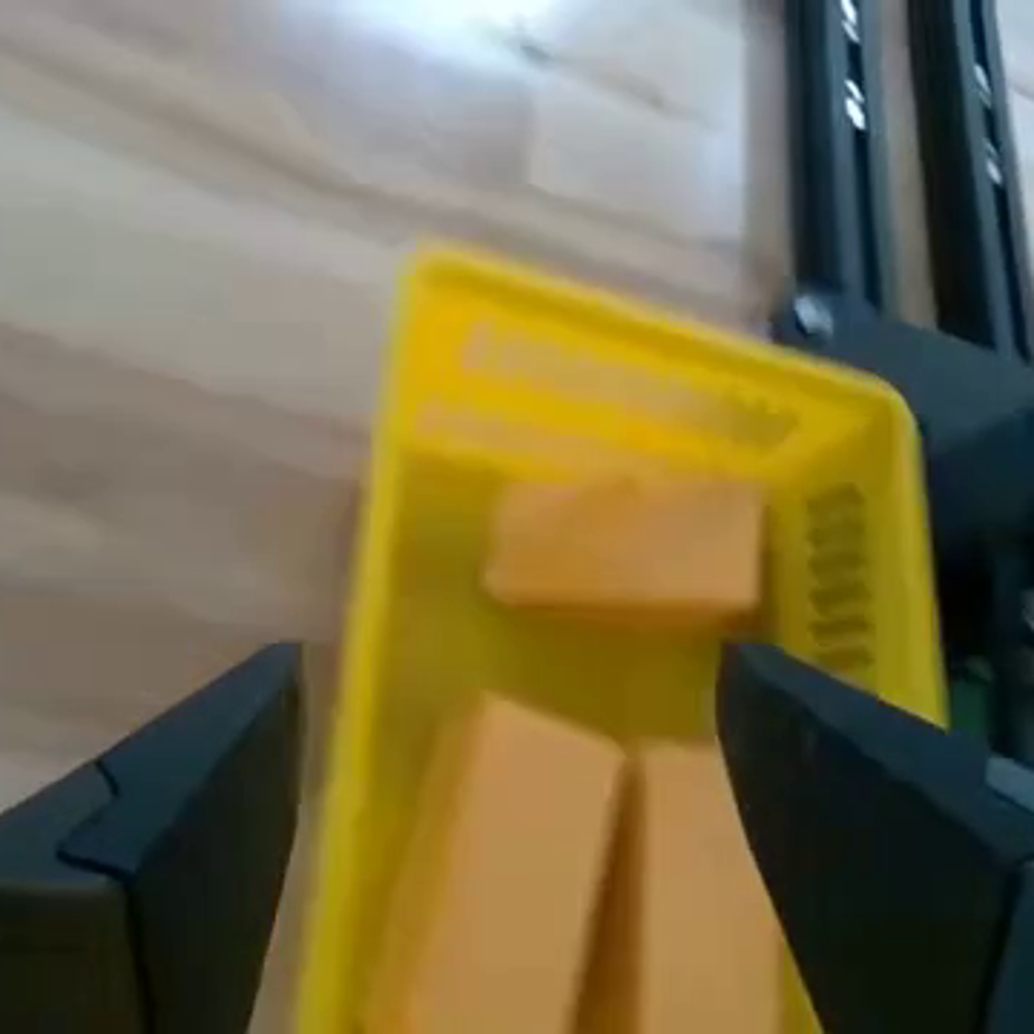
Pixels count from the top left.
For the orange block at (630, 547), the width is 3.3 centimetres.
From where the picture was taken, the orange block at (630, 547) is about 20.1 centimetres away.
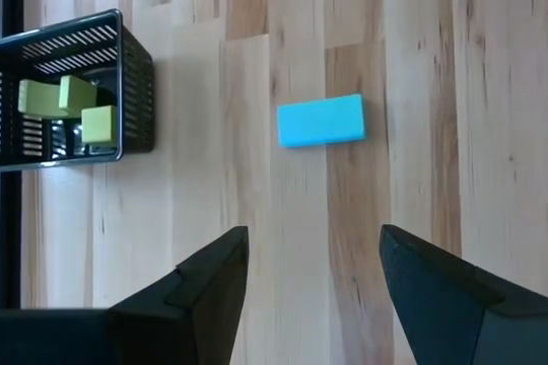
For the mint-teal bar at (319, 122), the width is 3.0 centimetres.
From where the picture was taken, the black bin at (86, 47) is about 27.7 centimetres away.
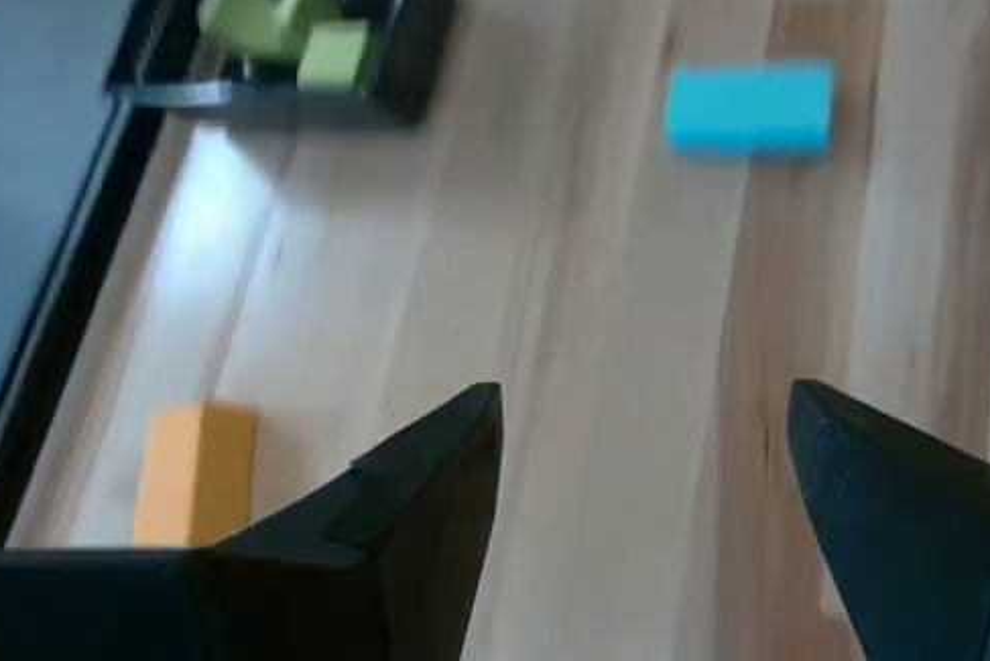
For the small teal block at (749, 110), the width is 3.5 centimetres.
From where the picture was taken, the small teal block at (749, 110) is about 24.5 centimetres away.
